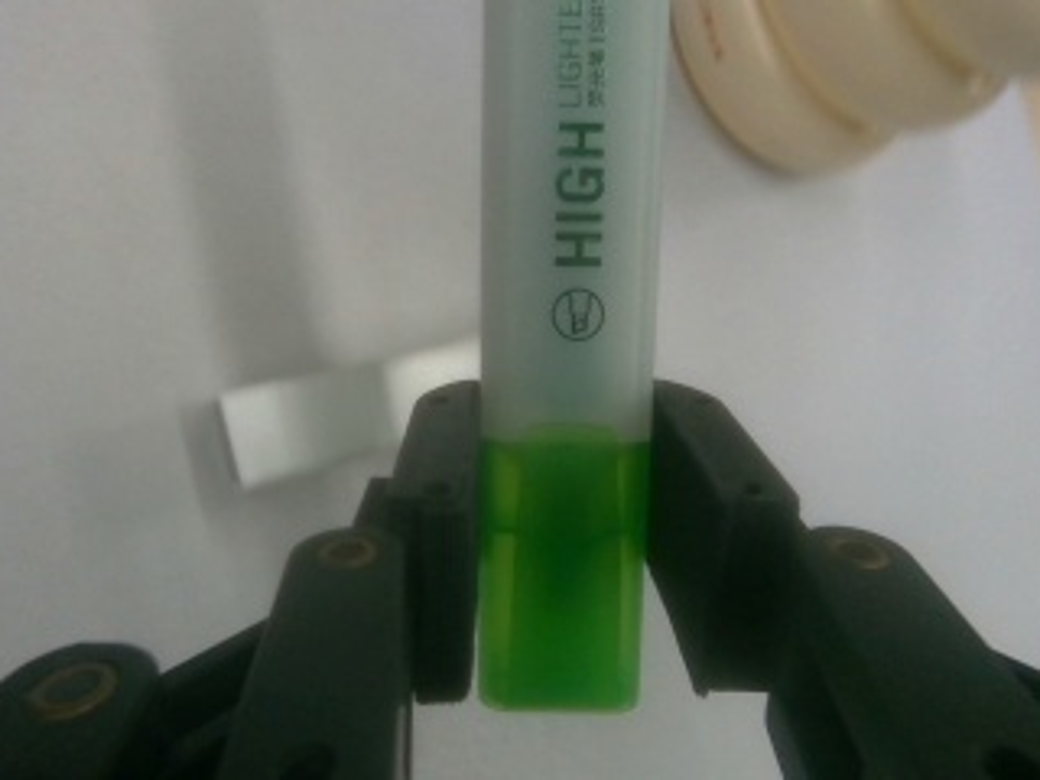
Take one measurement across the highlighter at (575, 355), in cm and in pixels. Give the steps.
Physical size: about 2.0 cm
Edge pixels: (481, 353), (650, 357)
Size in the image = sqrt((650 - 481)^2 + (357 - 353)^2) = 169 px
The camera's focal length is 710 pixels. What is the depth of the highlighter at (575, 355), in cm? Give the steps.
Depth = focal length * physical size / size in the image = 710 * 2.0 / 169 = 8.4 cm
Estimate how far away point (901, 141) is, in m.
0.285
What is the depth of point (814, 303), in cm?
24.9
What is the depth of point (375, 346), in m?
0.171
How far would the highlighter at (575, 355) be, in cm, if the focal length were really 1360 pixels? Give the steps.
Depth = focal length * physical size / size in the image = 1360 * 2.0 / 169 = 16.1 cm
